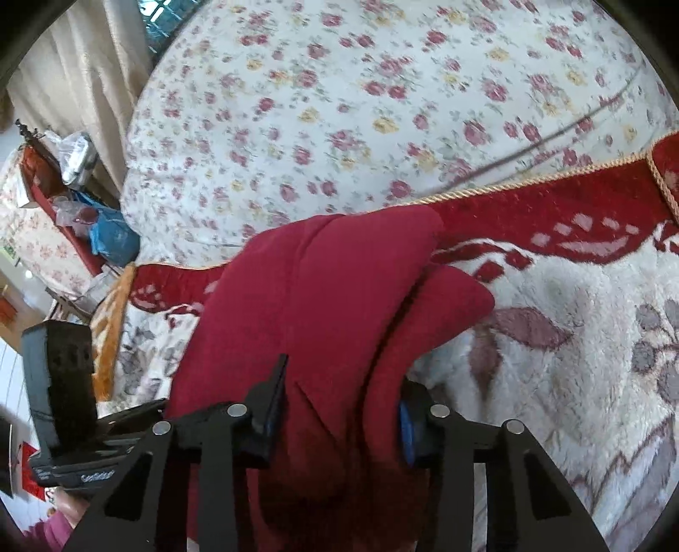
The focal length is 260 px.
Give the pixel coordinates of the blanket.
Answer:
[573,340]

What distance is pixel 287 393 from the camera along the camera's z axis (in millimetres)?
101

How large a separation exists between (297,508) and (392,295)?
102 millimetres

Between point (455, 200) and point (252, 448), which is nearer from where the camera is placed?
point (252, 448)

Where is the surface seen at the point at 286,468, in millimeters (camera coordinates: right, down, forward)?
(-19, 69, 85)

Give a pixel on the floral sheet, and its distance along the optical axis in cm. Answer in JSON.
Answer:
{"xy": [382, 106], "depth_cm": 24.7}

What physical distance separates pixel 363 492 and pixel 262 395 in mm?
57

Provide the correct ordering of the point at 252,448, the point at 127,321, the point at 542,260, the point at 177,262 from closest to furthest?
the point at 252,448 → the point at 542,260 → the point at 127,321 → the point at 177,262

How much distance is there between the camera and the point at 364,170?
11.60 inches

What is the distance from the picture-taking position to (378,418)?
0.087m

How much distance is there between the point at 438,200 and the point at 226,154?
35.9 centimetres

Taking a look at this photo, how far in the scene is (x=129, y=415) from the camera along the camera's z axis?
0.480 feet

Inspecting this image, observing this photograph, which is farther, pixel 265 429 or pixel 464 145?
pixel 464 145

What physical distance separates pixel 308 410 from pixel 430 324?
6.1 centimetres

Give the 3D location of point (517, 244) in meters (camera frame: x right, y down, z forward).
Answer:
(0.153, -0.040, 0.177)

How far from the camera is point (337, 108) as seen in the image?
27.2 cm

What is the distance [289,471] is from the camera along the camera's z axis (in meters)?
0.085

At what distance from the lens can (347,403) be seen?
0.311 feet

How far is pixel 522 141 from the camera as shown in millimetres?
190
